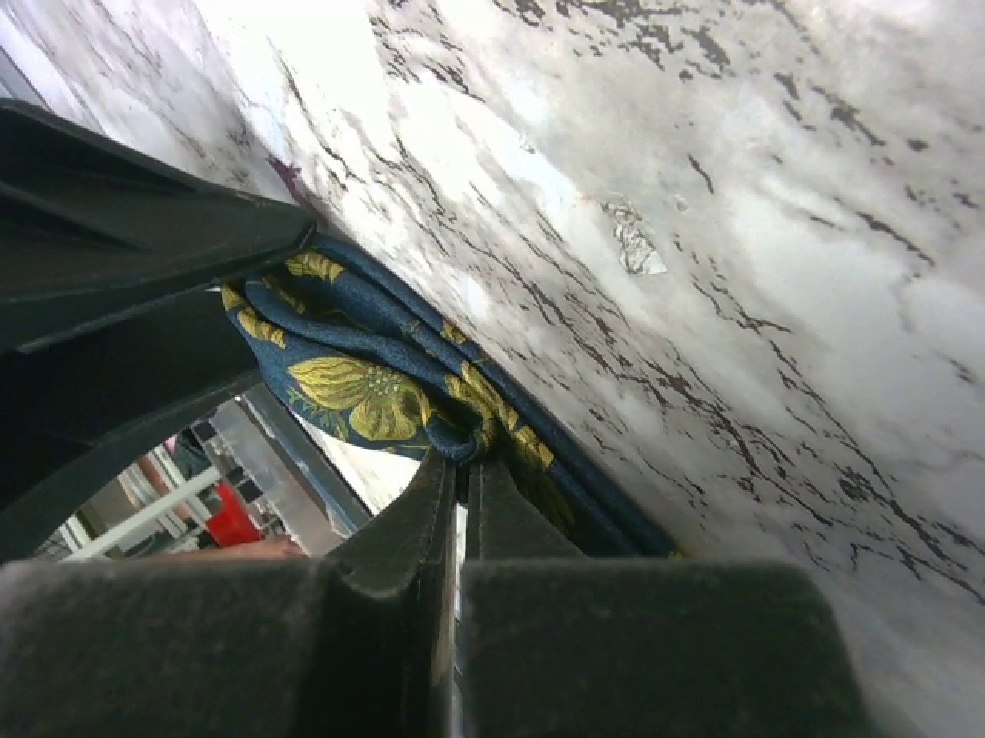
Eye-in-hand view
Query: After a 33 millimeters push forward along its pointing axis, is the end effector still shy of the fabric located at (x=360, y=357)?
Result: No.
Query: Find the left/right offset of the fabric located at (x=360, y=357) relative to the tips of the gripper. I need it in millimetres.
Result: Around 26 millimeters to the left.
